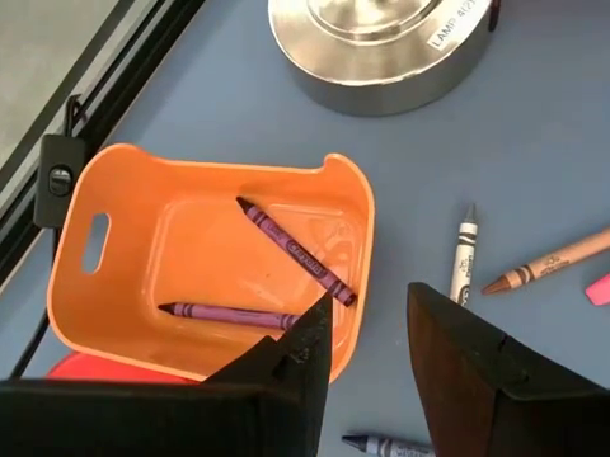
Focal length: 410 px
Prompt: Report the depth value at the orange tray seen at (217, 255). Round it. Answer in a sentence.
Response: In camera coordinates, the orange tray seen at (217, 255) has a depth of 0.25 meters.

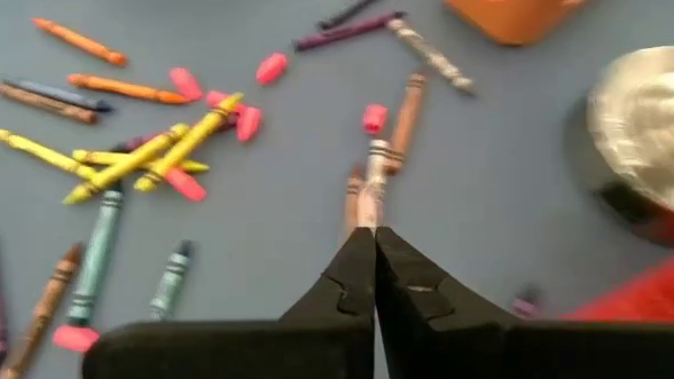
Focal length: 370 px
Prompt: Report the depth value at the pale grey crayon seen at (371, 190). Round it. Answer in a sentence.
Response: In camera coordinates, the pale grey crayon seen at (371, 190) has a depth of 0.23 meters.

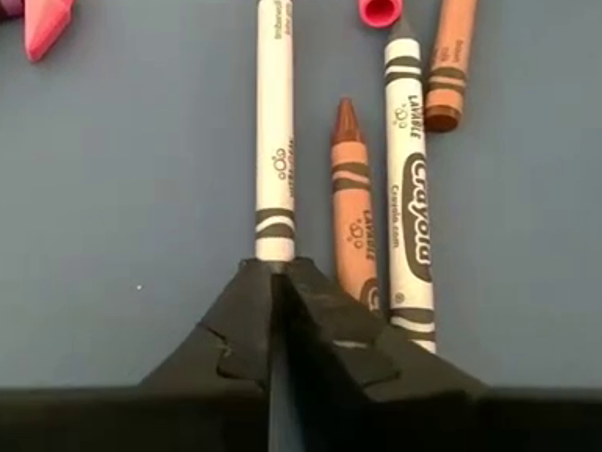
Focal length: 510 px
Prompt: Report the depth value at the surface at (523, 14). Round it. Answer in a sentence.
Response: In camera coordinates, the surface at (523, 14) has a depth of 0.14 meters.

